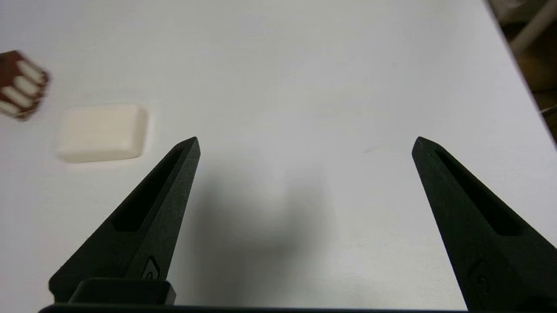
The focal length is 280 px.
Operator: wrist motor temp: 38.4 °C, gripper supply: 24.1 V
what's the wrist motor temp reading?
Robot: The wrist motor temperature is 38.4 °C.
Operator: At what distance from the camera does the spot at pixel x=32, y=160 appear? (Unit: meters) Roughly is fine.
Robot: 0.30
Operator: Tell me the distance between the camera and the soap bar at x=100, y=132. (Unit: meters) Roughly is fine.
Robot: 0.29
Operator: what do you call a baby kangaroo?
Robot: A joey
Operator: Estimate the distance from the camera to the spot at pixel x=537, y=47. (Unit: meters) Roughly is fine.
Robot: 1.48
Operator: At what distance from the camera does the spot at pixel x=52, y=114 appear? (Unit: meters) Roughly is fine.
Robot: 0.33
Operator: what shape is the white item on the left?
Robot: Rectangular block with rounded corners
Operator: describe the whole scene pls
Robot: Two black gripper fingers reach in from the bottom corners over a mostly empty white surface. A white block and a brown object with pale stripes sit toward the left. A darker area shows past the surface's edge at the top right.
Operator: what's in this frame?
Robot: A wrist-camera view of two black gripper fingers over a white surface, with a small white block and a brown and white object at the left.
